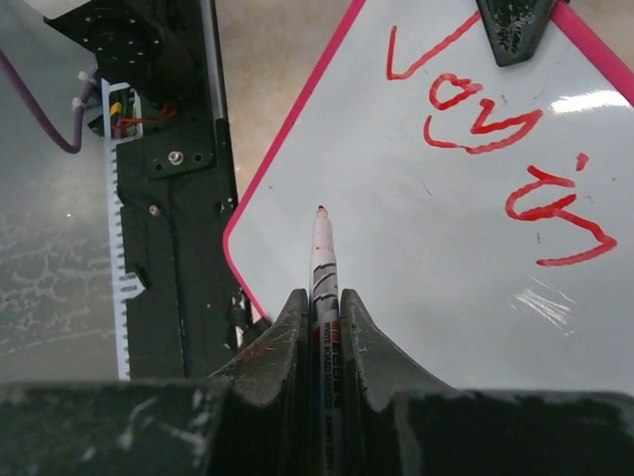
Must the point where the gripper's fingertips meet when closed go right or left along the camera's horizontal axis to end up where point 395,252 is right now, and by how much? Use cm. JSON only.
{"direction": "right", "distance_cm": 3.7}

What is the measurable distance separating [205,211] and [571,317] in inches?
12.77

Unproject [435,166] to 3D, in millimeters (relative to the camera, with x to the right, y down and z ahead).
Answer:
(55, -33, 195)

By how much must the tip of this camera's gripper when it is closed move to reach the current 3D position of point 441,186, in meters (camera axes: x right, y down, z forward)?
(0.053, -0.045, 0.047)

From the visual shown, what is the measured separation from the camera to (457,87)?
178 millimetres

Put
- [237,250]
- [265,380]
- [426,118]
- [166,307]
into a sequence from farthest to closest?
[166,307] → [237,250] → [426,118] → [265,380]

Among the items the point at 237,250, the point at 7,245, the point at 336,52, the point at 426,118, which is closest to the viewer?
the point at 426,118

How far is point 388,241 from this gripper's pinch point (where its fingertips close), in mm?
88

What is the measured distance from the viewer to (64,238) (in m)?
0.440

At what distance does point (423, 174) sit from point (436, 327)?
0.082 meters

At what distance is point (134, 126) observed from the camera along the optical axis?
1.428ft

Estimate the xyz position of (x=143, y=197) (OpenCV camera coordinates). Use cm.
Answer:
(-16.8, -3.9, 42.6)

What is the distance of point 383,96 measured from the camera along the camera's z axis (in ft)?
0.671

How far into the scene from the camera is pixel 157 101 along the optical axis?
41.7cm

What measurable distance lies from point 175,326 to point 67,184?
19.3 cm

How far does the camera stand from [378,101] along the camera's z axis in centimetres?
20.7

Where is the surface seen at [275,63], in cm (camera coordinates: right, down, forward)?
(-4.0, -17.0, 42.1)

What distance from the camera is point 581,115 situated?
0.147 metres

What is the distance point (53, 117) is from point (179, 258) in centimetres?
22.2

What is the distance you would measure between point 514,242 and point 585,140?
0.162 ft

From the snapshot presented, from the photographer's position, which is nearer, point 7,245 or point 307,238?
point 307,238

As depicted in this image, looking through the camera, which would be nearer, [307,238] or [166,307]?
[307,238]

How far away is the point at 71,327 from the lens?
42.1cm

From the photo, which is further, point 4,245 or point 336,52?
point 4,245

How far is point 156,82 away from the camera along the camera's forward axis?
383 millimetres

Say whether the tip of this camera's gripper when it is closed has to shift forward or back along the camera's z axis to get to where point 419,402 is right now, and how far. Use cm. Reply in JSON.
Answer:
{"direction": "back", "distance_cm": 11.6}

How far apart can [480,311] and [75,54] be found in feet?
1.643
